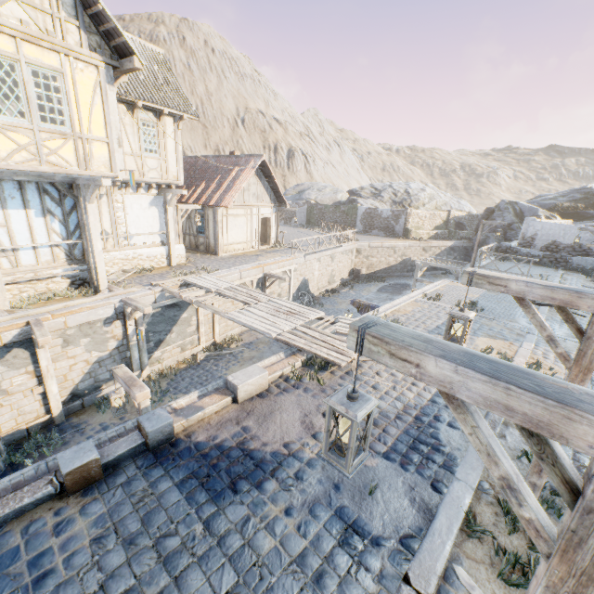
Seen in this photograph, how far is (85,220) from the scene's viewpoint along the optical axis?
998cm

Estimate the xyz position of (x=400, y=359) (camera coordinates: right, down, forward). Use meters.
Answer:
(0.64, 0.39, 1.83)

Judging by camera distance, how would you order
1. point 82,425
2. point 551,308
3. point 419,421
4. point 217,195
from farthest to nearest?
1. point 217,195
2. point 551,308
3. point 82,425
4. point 419,421

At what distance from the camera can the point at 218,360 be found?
13.1 m

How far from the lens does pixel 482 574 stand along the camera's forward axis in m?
3.26

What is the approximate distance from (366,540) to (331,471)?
97 centimetres

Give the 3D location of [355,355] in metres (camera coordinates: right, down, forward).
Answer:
(1.40, 1.40, 7.19)

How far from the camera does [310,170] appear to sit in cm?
6556

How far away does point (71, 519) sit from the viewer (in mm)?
3555

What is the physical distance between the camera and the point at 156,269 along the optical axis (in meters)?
14.5

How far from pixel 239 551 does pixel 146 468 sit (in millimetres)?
1822

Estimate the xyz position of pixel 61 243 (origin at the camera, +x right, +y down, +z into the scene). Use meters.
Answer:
(-7.87, -1.78, 9.93)

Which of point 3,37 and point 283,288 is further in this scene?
point 283,288

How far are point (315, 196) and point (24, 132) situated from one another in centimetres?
3488

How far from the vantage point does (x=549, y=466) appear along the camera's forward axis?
4.87 feet

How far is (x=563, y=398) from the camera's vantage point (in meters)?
1.36

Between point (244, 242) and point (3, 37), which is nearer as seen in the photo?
point (3, 37)

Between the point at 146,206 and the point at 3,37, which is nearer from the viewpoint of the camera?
the point at 3,37

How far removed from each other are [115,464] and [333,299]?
1857cm

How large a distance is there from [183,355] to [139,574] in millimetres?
10379

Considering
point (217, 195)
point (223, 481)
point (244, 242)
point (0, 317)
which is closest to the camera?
point (223, 481)

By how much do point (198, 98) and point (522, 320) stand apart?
7920 cm

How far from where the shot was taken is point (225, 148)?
62.5 meters
